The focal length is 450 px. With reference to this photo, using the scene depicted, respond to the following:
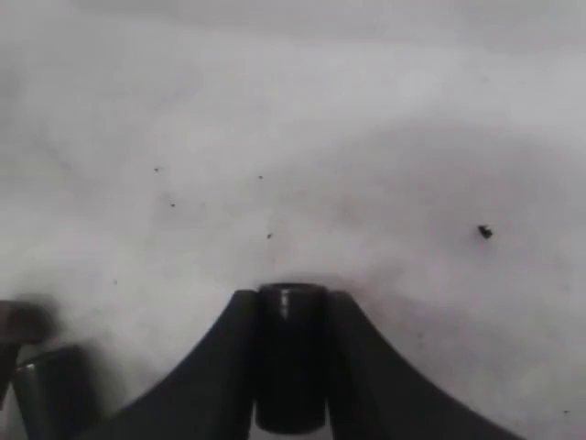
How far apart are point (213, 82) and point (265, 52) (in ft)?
0.062

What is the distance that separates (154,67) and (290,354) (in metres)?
0.099

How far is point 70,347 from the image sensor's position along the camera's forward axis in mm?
138

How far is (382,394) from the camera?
0.072m

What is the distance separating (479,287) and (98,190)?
121 millimetres

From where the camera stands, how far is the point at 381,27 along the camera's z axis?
0.141 m

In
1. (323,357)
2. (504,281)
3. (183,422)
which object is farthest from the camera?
(504,281)

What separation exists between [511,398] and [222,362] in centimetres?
9.4

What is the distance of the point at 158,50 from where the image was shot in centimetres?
14.6

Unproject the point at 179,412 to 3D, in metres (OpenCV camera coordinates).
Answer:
(-0.017, 0.031, 0.066)

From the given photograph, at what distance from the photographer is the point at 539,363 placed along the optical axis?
0.131 meters

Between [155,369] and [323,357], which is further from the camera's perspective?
[155,369]

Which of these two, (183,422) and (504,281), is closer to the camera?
(183,422)

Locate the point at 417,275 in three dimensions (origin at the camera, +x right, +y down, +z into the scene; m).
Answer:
(0.037, 0.023, 0.135)

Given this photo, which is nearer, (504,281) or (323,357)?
(323,357)

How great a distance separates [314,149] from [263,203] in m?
0.023

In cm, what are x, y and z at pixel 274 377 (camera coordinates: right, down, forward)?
(-0.4, 4.0, 10.2)

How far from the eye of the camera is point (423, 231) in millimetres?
136

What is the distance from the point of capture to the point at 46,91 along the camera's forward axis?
0.484 ft

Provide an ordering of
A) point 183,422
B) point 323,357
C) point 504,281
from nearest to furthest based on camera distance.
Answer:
point 183,422 → point 323,357 → point 504,281

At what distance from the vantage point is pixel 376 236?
0.448 feet

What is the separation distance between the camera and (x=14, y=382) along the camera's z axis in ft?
0.415

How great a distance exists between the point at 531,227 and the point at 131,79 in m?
0.132
